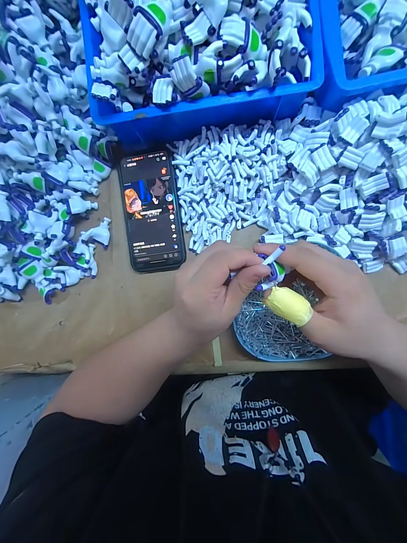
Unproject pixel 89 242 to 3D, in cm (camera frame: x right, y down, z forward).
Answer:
(-16.7, -4.2, 33.1)

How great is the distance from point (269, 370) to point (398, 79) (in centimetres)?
36.1

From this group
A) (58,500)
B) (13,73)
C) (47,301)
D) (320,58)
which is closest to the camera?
(58,500)

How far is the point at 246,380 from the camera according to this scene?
1.125ft

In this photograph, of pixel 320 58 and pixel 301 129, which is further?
pixel 301 129

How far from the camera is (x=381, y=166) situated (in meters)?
0.233

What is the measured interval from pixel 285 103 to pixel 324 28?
6.6 centimetres

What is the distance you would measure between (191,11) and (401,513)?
1.513 ft

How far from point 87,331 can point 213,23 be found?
1.264 ft

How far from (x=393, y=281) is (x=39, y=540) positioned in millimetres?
422

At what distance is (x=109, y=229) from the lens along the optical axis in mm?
328

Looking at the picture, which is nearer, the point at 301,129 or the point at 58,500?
the point at 58,500

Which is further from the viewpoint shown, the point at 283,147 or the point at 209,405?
the point at 209,405

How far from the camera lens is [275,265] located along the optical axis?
0.198 metres

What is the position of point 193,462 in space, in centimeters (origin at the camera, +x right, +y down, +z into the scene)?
(-1.0, 18.7, 22.2)

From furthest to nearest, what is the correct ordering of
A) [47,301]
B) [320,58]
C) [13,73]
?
[47,301] → [13,73] → [320,58]

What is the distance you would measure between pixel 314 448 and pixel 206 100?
1.259ft

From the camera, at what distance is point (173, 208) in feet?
1.015

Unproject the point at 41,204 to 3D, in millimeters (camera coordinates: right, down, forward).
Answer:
(-235, -97, 329)

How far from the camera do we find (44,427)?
0.268 metres

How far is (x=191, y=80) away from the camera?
21.6 centimetres

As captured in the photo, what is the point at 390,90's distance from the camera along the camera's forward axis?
0.236 metres

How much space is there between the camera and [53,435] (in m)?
0.252
